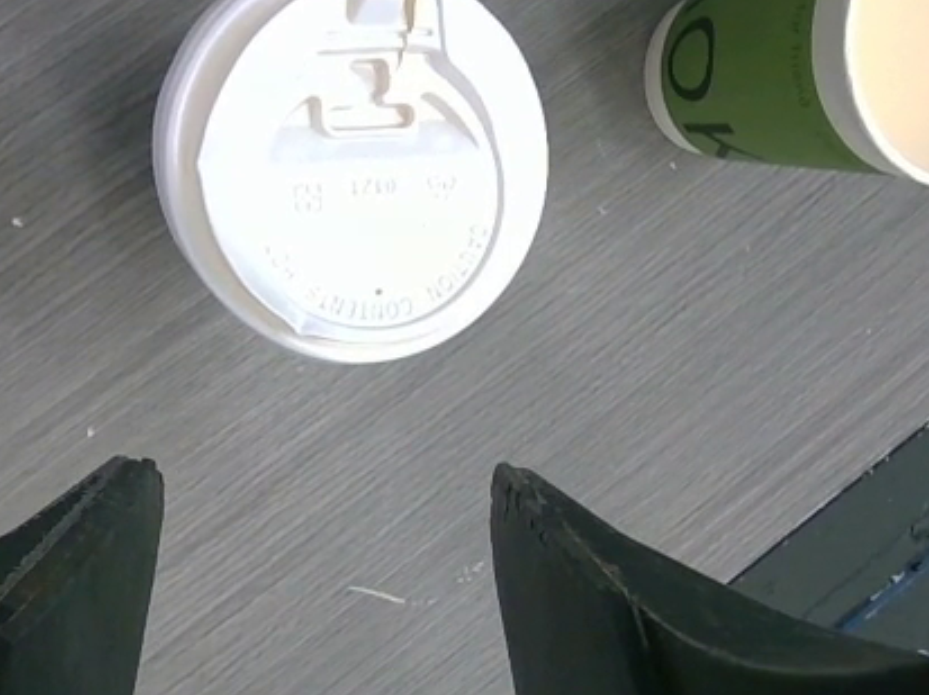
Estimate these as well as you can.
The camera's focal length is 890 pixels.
[request] lateral offset of the cream-lined green paper cup at (887, 46) from the gripper fingers? A rough figure will do. Don't use digits.
[reply] fifteen centimetres to the right
[request] How deep is the cream-lined green paper cup at (887, 46) relative to the fingertips, in the gripper's pointing direction? A rough figure will do. Don't use digits.
[reply] thirteen centimetres
[request] Give the straight-line distance between the white lid at (372, 165) and the tool tip. A rough figure will do. Don't use digits.
[reply] eight centimetres
